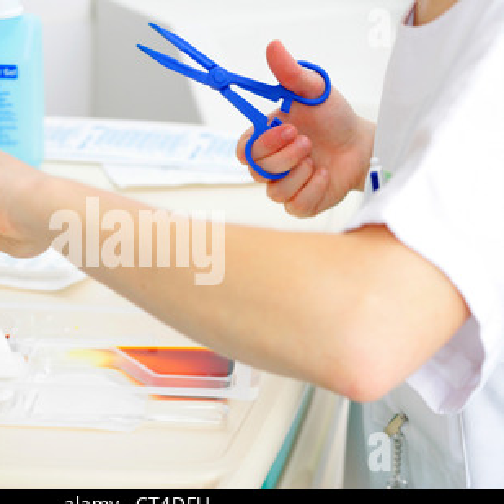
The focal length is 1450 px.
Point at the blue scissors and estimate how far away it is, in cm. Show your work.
Pixel: (230, 95)
Endpoints: (137, 44), (315, 105)
Span in pixels = √((315 - 137)² + (105 - 44)²) = 188 px
Actual span ≈ 12.4 cm
Depth = focal length · actual span / span in pixels = 1450 · 12.4 / 188 = 95.6 cm
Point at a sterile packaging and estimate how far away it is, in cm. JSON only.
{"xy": [35, 367], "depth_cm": 88.8}
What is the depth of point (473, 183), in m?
0.717
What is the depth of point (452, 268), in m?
0.710
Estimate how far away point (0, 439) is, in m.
0.823
